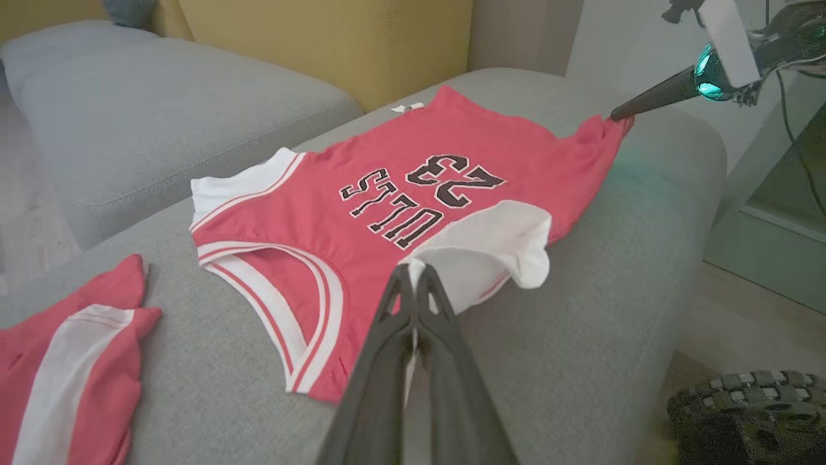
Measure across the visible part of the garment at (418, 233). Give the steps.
Physical size ≈ 37.0 cm
Edges: (246, 298), (612, 161)
Apparent size = √((612 − 246)² + (298 − 161)²) = 391 px
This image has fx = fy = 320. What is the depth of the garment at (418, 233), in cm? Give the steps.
Distance = focal length × physical size ÷ apparent size = 320 × 37.0 ÷ 391 = 30.3 cm
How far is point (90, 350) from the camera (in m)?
0.202
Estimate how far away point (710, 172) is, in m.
0.412
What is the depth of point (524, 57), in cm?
76.1
